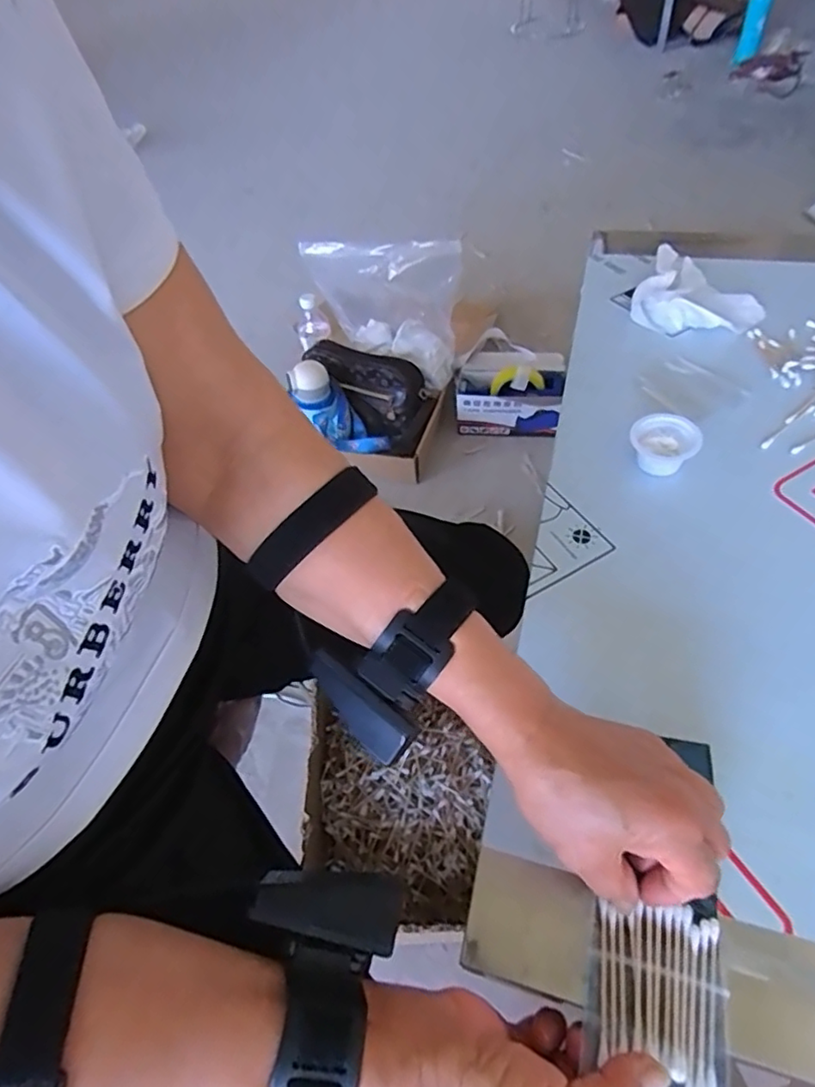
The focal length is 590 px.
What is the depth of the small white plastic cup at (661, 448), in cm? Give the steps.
Edges: (629, 440), (703, 440)
Real span ≈ 6.2 cm
Span in pixels = 703 - 629 = 74 px
Depth = focal length · real span / span in pixels = 590 · 6.2 / 74 = 49.4 cm
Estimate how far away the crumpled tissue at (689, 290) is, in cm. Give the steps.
Edges: (656, 254), (763, 319)
Real span ≈ 13.3 cm
Span in pixels = √((763 - 656)² + (319 - 254)²) = 125 px
Depth = focal length · real span / span in pixels = 590 · 13.3 / 125 = 62.8 cm
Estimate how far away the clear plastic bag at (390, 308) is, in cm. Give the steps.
Edges: (298, 252), (461, 252)
Real span ≈ 31.0 cm
Span in pixels = 461 - 298 = 163 px
Depth = focal length · real span / span in pixels = 590 · 31.0 / 163 = 112.2 cm
